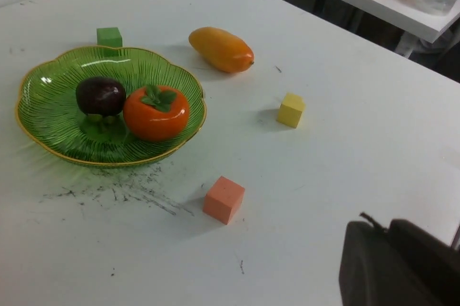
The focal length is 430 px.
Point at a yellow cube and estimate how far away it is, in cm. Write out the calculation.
Position in the image: (291, 109)
Edges: (285, 124), (297, 95)
Size in the image = sqrt((297 - 285)^2 + (124 - 95)^2) = 31 px
Actual size: about 4.9 cm
Depth = focal length * actual size / size in the image = 430 * 4.9 / 31 = 68.0 cm
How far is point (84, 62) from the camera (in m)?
0.659
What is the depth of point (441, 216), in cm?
60.7
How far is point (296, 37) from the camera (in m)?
0.933
